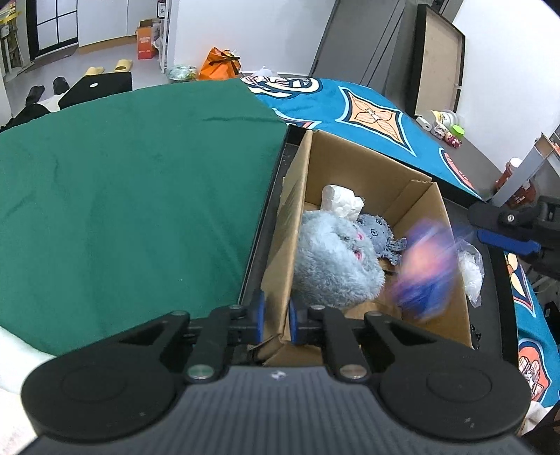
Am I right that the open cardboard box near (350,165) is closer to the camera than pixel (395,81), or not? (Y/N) Y
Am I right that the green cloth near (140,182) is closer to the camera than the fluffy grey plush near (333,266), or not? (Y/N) N
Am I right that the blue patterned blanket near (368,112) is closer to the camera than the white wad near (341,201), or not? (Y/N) N
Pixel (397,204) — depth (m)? About 0.265 m.
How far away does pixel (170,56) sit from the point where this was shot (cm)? Around 103.8 cm.
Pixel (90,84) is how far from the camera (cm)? 71.6 cm from the camera.
